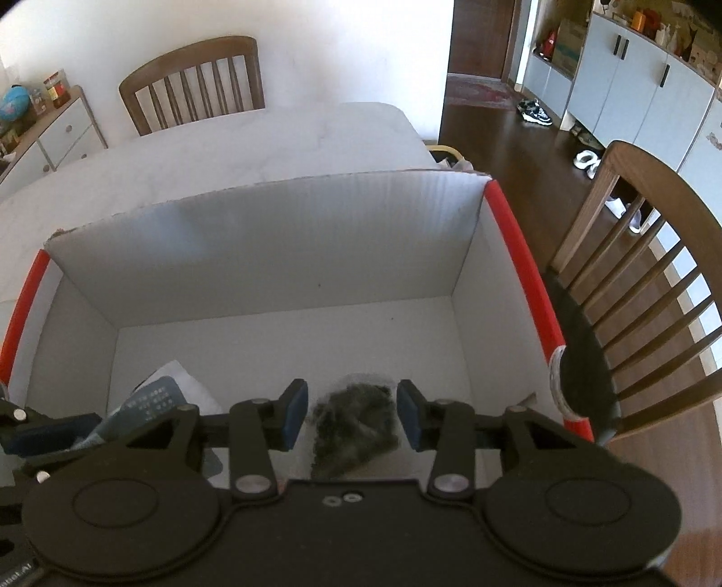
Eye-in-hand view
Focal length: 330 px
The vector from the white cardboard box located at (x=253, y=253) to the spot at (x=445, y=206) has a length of 4.3 in.
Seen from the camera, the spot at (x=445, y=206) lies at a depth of 6.5 in.
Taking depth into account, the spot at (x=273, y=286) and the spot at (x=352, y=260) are 2.2 in apart.
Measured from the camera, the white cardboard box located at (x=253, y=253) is 7.3 in away.
